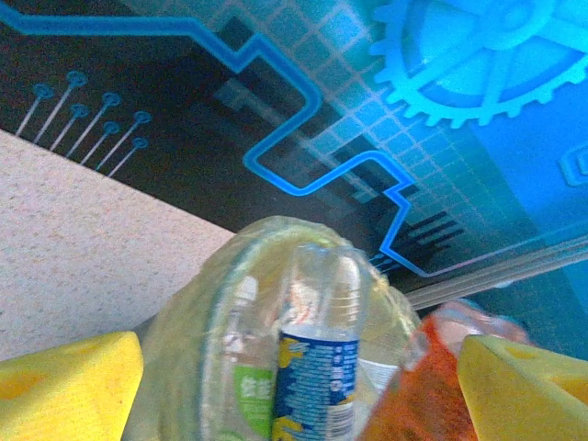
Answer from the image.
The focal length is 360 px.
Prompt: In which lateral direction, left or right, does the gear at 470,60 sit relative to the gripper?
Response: Right for the gear at 470,60.

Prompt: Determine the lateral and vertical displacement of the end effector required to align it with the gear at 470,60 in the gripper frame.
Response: The gripper should go 18.7 centimetres right and 5.2 centimetres up.

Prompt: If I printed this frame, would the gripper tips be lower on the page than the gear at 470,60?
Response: Yep.

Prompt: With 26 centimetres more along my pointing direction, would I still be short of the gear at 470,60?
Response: yep

